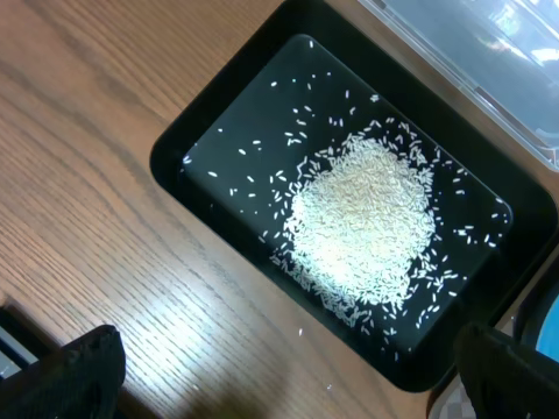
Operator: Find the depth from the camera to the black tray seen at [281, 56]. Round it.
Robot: 32 cm
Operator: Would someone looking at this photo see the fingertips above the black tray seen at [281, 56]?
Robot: No
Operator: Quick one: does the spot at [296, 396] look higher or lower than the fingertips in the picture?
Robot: Lower
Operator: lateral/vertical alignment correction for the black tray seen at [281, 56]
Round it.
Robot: Left: 1 cm, up: 5 cm
